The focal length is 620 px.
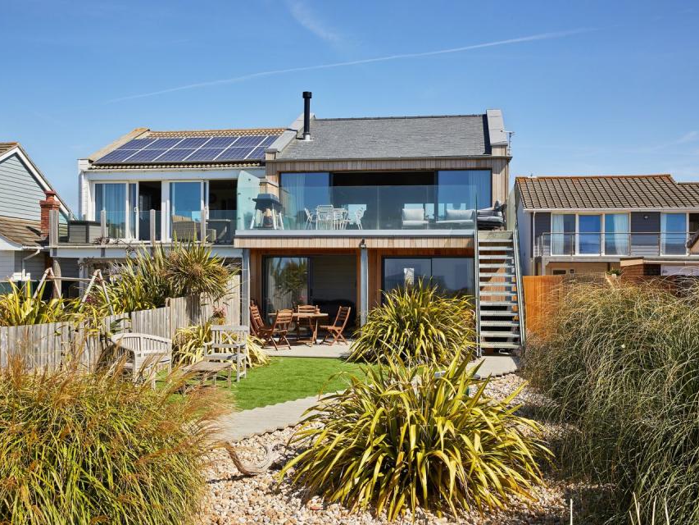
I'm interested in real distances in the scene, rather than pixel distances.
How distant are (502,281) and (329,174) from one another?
21.2ft

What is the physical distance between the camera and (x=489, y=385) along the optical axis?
1031 cm

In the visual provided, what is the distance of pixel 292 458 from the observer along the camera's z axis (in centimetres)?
597

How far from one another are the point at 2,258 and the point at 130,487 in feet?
65.9

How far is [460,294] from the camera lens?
1768cm

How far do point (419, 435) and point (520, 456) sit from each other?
3.27 feet

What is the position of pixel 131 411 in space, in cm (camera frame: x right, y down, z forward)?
(-148, 101, 414)

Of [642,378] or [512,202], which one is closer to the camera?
[642,378]

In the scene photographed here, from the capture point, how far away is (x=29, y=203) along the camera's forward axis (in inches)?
974

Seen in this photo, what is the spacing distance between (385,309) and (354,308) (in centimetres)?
549

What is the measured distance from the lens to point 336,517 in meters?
4.74

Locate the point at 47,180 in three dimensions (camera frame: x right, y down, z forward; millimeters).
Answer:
(-12910, -3517, 26002)

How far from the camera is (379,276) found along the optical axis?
61.0 ft

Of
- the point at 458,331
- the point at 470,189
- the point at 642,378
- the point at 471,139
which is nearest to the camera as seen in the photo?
the point at 642,378

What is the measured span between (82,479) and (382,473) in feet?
7.58

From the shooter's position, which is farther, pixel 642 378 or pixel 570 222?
pixel 570 222

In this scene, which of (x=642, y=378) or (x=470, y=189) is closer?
(x=642, y=378)

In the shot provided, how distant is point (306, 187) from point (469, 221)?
14.9 feet

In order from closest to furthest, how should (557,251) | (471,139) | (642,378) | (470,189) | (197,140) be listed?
(642,378) < (470,189) < (471,139) < (197,140) < (557,251)

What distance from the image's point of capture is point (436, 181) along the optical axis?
18.9 meters

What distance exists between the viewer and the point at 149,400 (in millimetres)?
4341

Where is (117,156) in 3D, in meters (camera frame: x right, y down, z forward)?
(-8.26, -3.78, 21.74)

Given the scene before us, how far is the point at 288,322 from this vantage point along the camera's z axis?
619 inches
